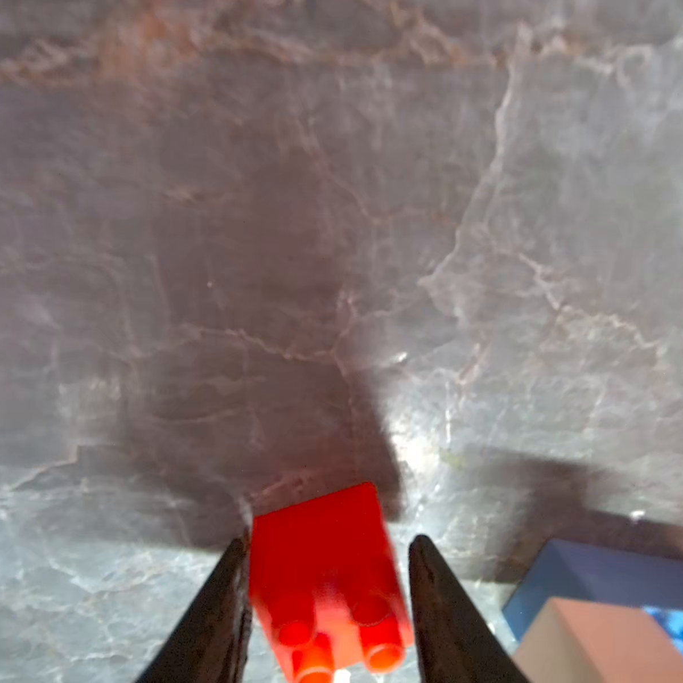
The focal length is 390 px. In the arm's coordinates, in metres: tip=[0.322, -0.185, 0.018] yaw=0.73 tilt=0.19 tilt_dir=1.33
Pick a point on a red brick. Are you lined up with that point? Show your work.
Red brick: at (325, 568)
Going straight down, the gripper lands at: (330, 557)
Offset right in the picture ≈ -0.003 m
Offset up in the picture ≈ 0.008 m (as if seen from straight overhead; perspective puts the point's pixel below the landing spot)
Picture right, in the arm's axes = (cos(yaw), sin(yaw)) = (cos(0.73), sin(0.73)) = (0.745, 0.667)
Picture up, in the arm's axes = (-sin(yaw), cos(yaw)) = (-0.667, 0.745)
Move = offset right × picture right + offset up × picture up = -0.003 × (0.745, 0.667) + 0.008 × (-0.667, 0.745) = (-0.008, 0.004) m
Goal = tip + move = (0.322, -0.185) + (-0.008, 0.004) = (0.314, -0.181) m
Distance to move = √((-0.008)² + 0.004²) = 0.009 m
Lined up (within 0.02 m)? 0.009 < 0.02, so yes
